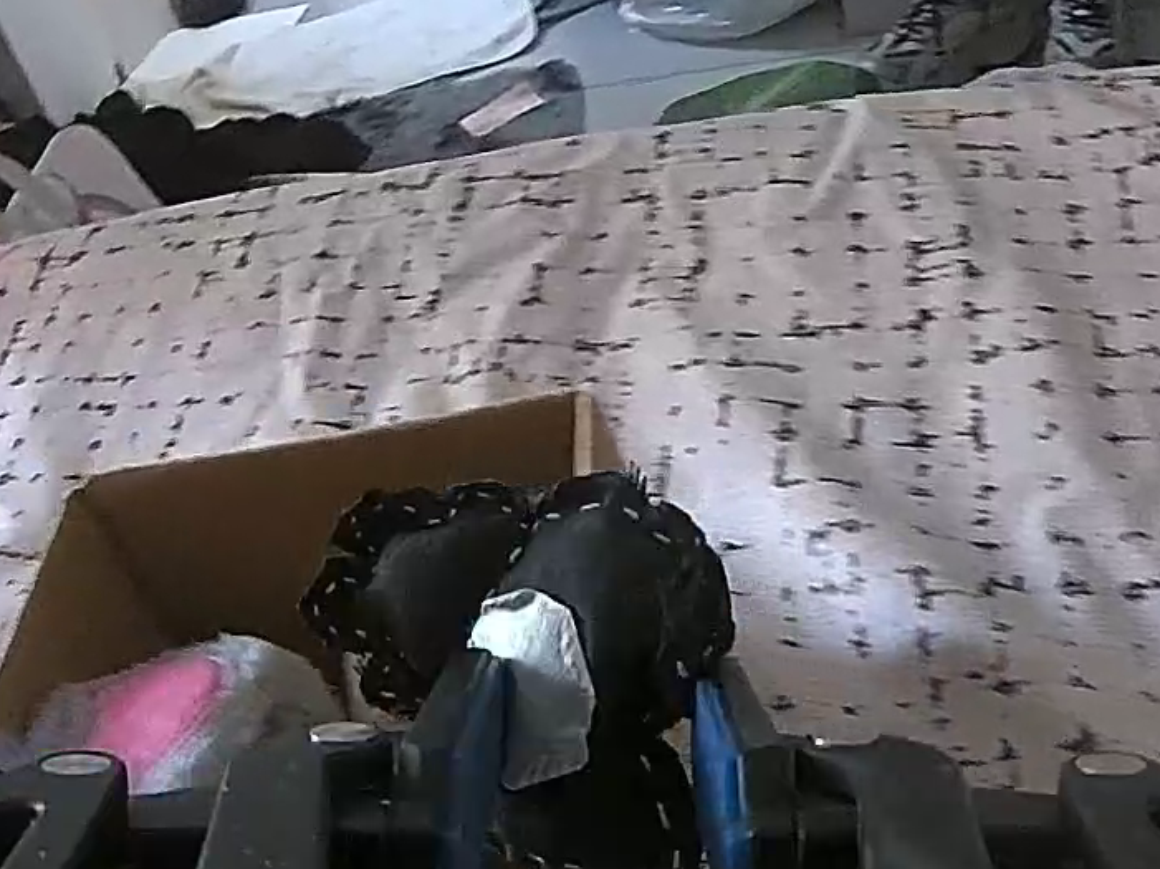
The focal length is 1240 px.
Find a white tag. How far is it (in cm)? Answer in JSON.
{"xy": [555, 626], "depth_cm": 13.7}
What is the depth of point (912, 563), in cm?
35.2
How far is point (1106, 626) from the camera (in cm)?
32.9
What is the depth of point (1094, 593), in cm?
33.7
